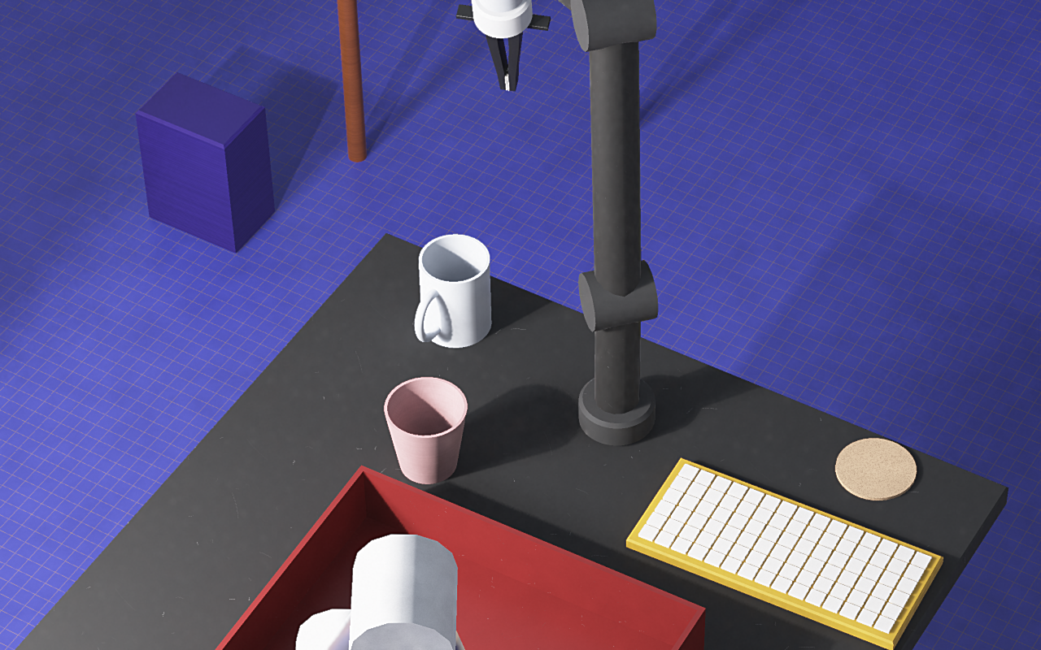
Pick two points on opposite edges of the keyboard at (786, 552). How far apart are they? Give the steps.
Physical span ≈ 29.9 cm
Endpoints: (653, 500), (918, 604)
Span in the image = √((918 − 653)² + (604 − 500)²) = 285 px
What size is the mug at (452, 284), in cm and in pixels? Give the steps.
Physical span ≈ 12.4 cm
Endpoints: (452, 235), (452, 347)
Span in the image = 347 − 235 = 112 px
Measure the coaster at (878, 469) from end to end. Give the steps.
Physical span ≈ 8.5 cm
Endpoints: (836, 469), (916, 469)
Span in the image = 916 − 836 = 80 px
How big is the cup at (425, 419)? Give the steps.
Physical span ≈ 11.3 cm
Endpoints: (425, 377), (425, 483)
Span in the image = 483 − 377 = 106 px
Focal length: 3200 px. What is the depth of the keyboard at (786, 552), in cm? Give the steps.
Depth = focal length × physical span ÷ span in the image = 3200 × 29.9 ÷ 285 = 335.7 cm
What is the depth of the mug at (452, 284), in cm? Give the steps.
Depth = focal length × physical span ÷ span in the image = 3200 × 12.4 ÷ 112 = 354.3 cm
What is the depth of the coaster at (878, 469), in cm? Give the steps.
Depth = focal length × physical span ÷ span in the image = 3200 × 8.5 ÷ 80 = 340.0 cm
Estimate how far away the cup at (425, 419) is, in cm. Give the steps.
Depth = focal length × physical span ÷ span in the image = 3200 × 11.3 ÷ 106 = 341.1 cm
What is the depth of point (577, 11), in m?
3.07
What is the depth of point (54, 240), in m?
4.62
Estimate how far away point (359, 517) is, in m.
3.34
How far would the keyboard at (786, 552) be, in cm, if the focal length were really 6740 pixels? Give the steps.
Depth = focal length × physical span ÷ span in the image = 6740 × 29.9 ÷ 285 = 707.1 cm
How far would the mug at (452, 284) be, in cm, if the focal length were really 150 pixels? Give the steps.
Depth = focal length × physical span ÷ span in the image = 150 × 12.4 ÷ 112 = 16.6 cm
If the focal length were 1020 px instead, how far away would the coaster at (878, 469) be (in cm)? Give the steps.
Depth = focal length × physical span ÷ span in the image = 1020 × 8.5 ÷ 80 = 108.4 cm
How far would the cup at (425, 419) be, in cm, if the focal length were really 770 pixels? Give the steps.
Depth = focal length × physical span ÷ span in the image = 770 × 11.3 ÷ 106 = 82.1 cm
